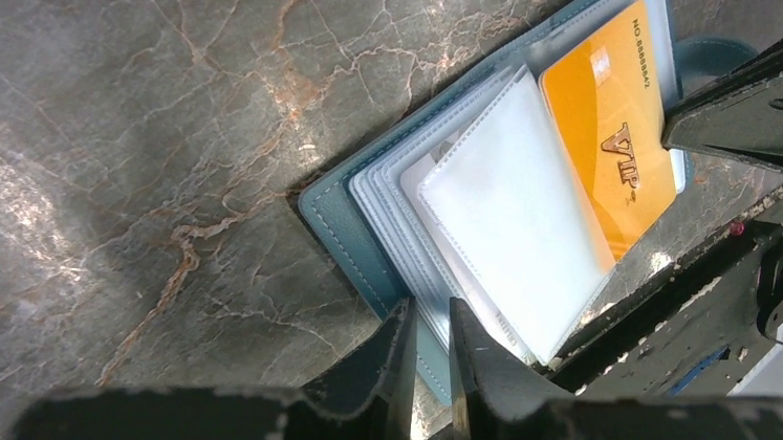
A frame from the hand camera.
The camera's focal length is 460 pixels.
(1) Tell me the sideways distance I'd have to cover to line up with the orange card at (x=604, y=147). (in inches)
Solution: right by 2.5
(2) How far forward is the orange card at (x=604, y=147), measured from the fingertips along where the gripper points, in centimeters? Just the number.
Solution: 5.3
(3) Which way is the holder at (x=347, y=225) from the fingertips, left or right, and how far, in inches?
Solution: left by 0.9
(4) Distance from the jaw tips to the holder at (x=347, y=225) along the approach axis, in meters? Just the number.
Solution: 0.008
